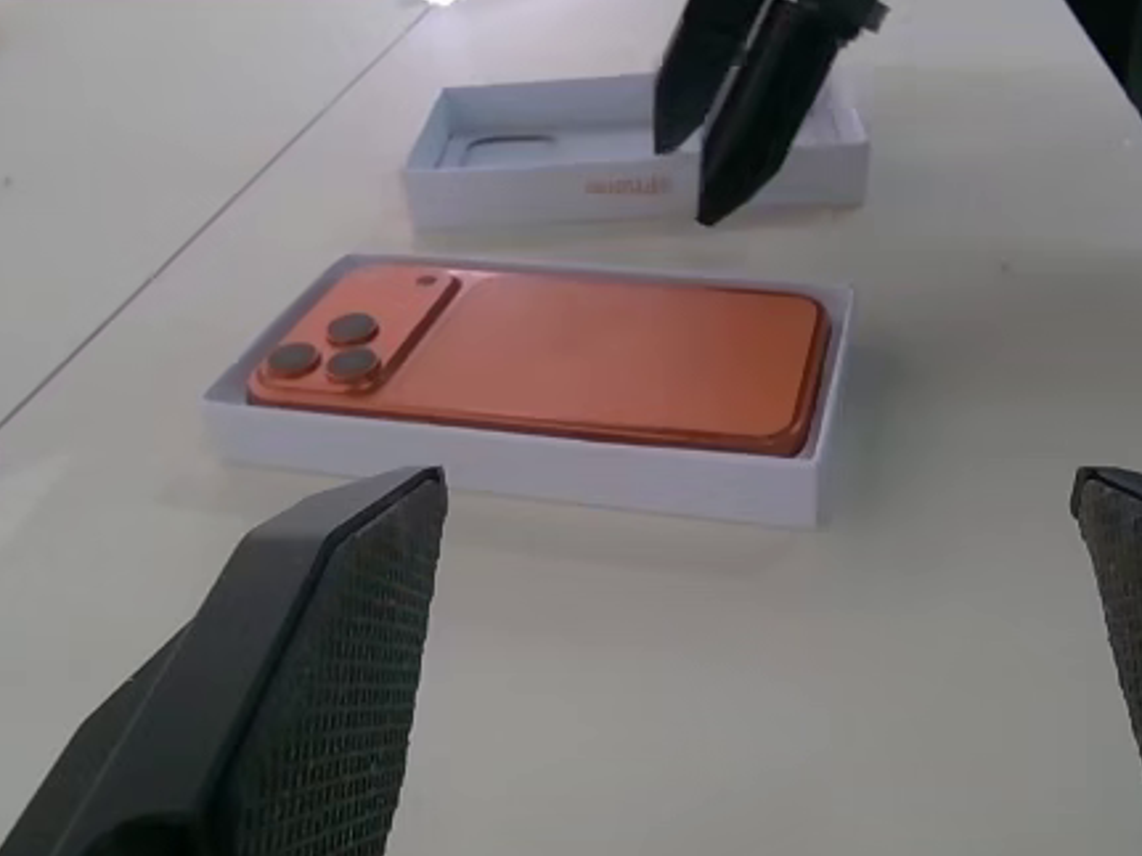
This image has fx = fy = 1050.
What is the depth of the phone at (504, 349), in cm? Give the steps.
Actual size ~ 15.4 cm
Edges: (288, 331), (821, 376)
Size in the image = sqrt((821 - 288)**2 + (376 - 331)**2) = 535 px
Distance from the camera = focal length * actual size / size in the image = 1050 * 15.4 / 535 = 30.2 cm
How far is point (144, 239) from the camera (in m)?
0.417
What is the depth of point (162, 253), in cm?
40.7
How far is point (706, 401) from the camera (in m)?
0.266
